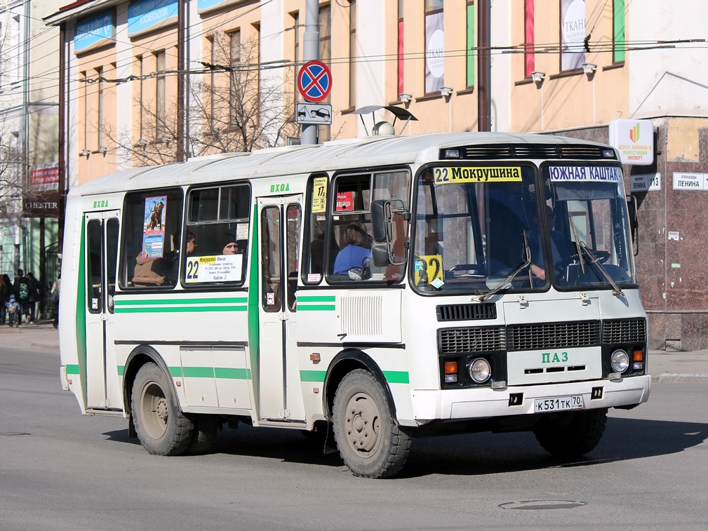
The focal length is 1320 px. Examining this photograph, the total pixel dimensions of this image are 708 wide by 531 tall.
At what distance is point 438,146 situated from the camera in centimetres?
974

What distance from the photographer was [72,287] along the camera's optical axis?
1344cm

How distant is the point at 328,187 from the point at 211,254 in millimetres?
1701

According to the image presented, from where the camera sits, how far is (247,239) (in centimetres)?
1136

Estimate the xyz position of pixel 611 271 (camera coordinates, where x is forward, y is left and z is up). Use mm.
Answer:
(10308, -2011, -44)

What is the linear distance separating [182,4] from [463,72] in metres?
13.0

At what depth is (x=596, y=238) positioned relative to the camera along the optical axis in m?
10.3

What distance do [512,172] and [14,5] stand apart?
45.9m

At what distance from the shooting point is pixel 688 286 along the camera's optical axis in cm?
2445

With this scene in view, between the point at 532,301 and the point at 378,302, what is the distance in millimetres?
1141

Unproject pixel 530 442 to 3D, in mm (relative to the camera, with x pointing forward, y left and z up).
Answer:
(12327, -1650, -1657)

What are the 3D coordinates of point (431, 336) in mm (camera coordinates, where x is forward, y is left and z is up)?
(9409, -554, -504)

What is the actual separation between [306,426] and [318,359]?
0.61 meters

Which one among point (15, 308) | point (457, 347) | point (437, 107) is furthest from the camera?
point (15, 308)

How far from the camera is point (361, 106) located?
32.4m

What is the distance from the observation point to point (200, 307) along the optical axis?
11.7 m

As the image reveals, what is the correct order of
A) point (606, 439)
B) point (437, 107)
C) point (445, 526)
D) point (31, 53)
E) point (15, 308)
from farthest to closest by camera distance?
point (31, 53) → point (15, 308) → point (437, 107) → point (606, 439) → point (445, 526)

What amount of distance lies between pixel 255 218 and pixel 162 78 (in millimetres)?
30861

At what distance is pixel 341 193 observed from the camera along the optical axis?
10.4m

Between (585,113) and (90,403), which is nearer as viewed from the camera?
(90,403)

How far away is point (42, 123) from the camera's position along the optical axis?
166 ft

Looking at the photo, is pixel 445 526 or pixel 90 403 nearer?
pixel 445 526

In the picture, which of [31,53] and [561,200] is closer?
[561,200]
